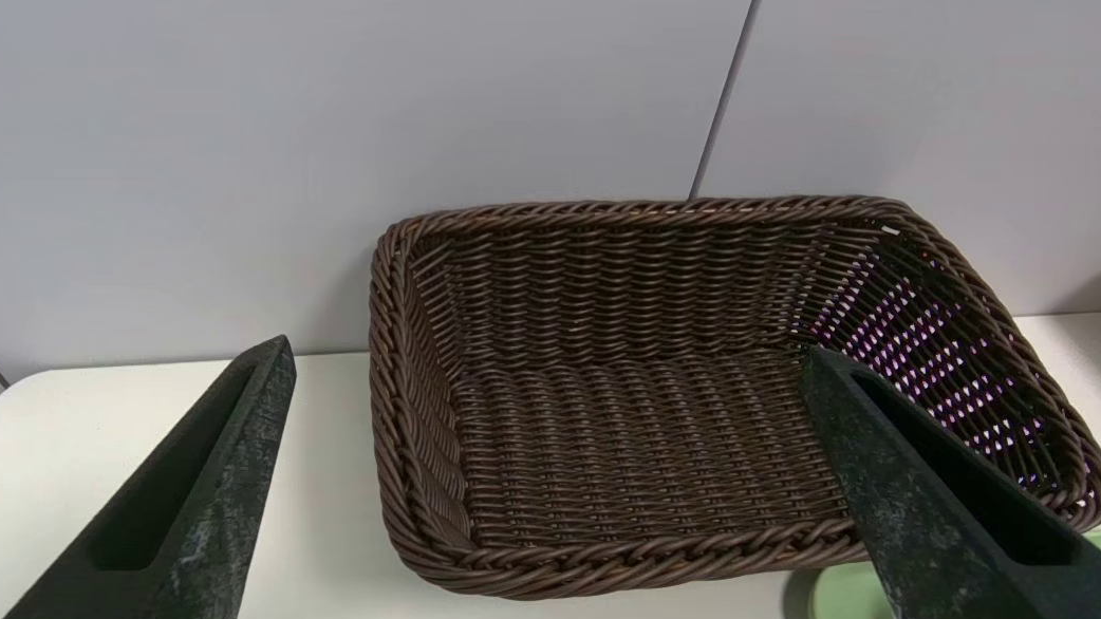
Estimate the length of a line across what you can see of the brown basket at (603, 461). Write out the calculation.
Physical size ≈ 29.8 cm
Opposite edges: (373, 416), (1034, 353)
Size in pixels = √((1034 − 373)² + (416 − 353)²) = 664 px
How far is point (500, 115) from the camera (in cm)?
31.5
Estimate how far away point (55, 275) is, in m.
0.358
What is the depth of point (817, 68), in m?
0.313
